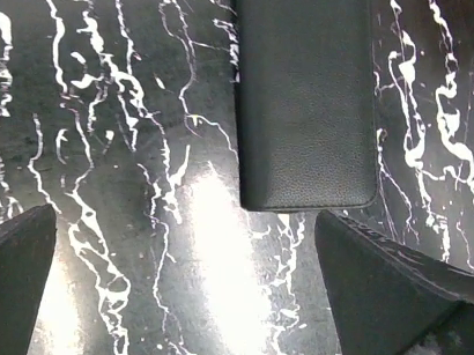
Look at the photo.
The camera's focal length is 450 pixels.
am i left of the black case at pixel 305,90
Yes
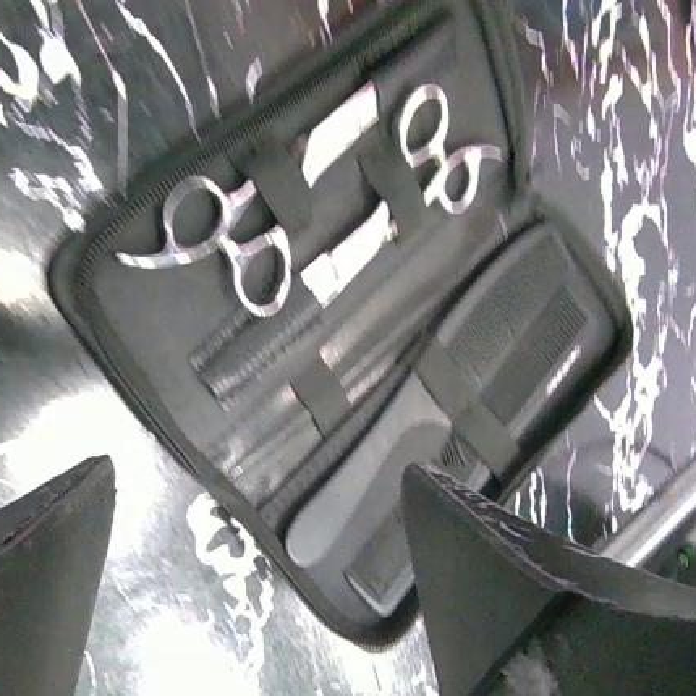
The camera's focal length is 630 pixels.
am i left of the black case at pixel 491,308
Yes
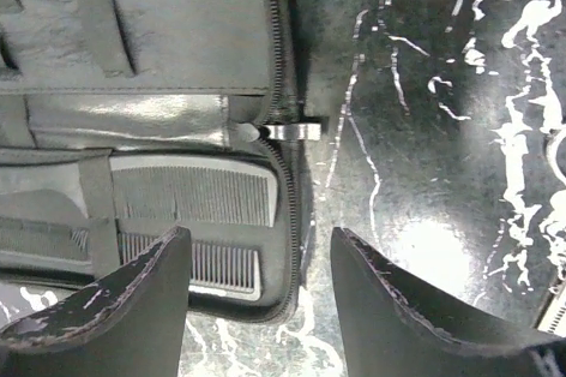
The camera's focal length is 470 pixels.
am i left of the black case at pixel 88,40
No
